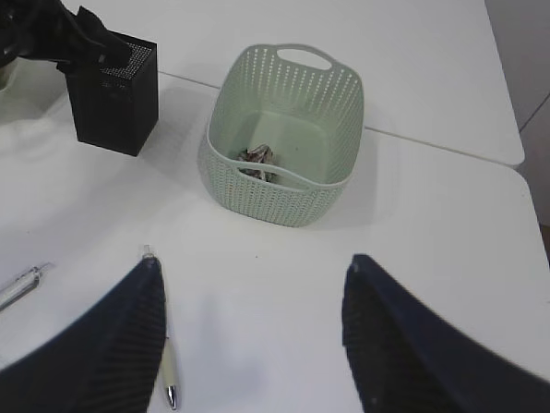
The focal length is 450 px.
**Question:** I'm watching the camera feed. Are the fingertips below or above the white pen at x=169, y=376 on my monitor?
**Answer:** In the frame, the fingertips are above the white pen at x=169, y=376.

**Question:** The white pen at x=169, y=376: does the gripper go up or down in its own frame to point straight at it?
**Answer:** In the gripper's frame, the vertical direction toward the white pen at x=169, y=376 is down.

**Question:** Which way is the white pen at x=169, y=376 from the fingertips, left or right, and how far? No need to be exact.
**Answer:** To be in line with the white pen at x=169, y=376, the fingertips should slide 6 cm left.

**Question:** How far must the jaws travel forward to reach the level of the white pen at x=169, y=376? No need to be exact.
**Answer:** Counting only the direction the gripper points, the white pen at x=169, y=376 is ahead of the jaw tips by 17 cm.

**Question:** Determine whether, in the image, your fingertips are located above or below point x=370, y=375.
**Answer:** In the image, the fingertips are above point x=370, y=375.

